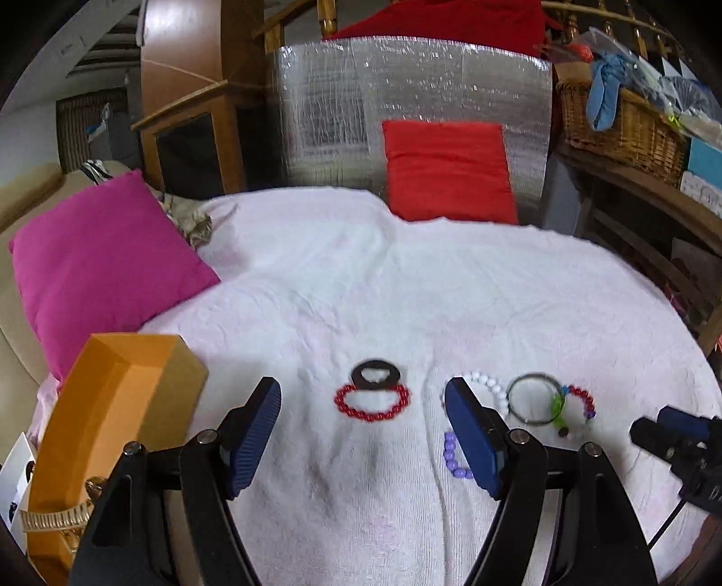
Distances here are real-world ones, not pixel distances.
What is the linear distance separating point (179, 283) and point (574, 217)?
4.397 feet

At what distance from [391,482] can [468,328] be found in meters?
0.193

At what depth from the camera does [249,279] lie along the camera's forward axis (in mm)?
456

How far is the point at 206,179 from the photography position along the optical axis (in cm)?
74.1

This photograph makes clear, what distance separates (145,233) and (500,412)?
0.576 metres

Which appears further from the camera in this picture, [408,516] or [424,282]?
[424,282]

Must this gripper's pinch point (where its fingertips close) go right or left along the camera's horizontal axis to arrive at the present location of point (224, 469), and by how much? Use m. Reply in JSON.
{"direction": "left", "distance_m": 0.038}

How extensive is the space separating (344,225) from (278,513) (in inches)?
18.88

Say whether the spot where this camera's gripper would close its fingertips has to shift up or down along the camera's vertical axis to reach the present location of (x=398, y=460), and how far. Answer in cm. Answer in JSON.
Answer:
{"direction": "down", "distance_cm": 8.8}

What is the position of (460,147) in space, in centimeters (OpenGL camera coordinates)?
(30.7, 49.3, -70.0)

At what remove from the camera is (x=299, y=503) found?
0.553ft

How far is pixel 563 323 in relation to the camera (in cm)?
29.8

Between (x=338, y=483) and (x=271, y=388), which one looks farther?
(x=338, y=483)

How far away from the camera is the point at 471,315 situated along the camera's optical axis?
1.061 ft

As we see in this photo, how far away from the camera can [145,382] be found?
25.3cm

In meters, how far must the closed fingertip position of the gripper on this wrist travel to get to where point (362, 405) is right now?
0.127

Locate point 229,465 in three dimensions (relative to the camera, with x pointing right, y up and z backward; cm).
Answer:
(-3.7, -4.4, -6.3)

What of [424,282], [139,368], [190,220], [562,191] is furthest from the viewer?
[562,191]

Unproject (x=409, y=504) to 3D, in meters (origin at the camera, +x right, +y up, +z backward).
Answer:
(0.037, -0.146, -0.166)

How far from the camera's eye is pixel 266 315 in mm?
351

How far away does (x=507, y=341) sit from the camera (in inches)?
11.11

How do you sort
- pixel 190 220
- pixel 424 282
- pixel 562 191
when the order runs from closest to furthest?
pixel 424 282
pixel 190 220
pixel 562 191

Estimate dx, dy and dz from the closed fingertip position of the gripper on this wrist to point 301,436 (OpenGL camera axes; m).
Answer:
(-0.050, -0.076, -0.087)

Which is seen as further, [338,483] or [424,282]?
[424,282]

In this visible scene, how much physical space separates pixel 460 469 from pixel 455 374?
3.95 inches

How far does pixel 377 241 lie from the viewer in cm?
49.7

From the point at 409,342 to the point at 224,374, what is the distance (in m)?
0.208
